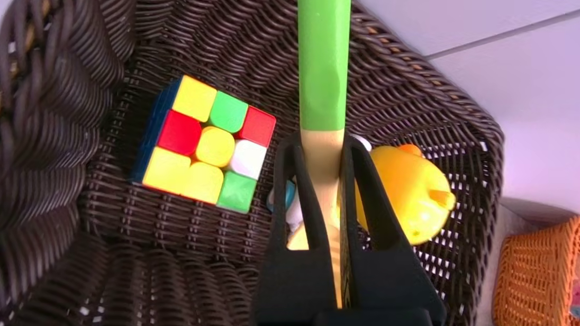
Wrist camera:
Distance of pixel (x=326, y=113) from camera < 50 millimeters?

Nope

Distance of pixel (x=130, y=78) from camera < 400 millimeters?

Yep

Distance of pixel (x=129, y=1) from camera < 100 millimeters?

Nope

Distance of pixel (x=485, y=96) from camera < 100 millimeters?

Nope

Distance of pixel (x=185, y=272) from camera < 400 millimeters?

Yep

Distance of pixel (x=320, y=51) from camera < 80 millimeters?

Nope

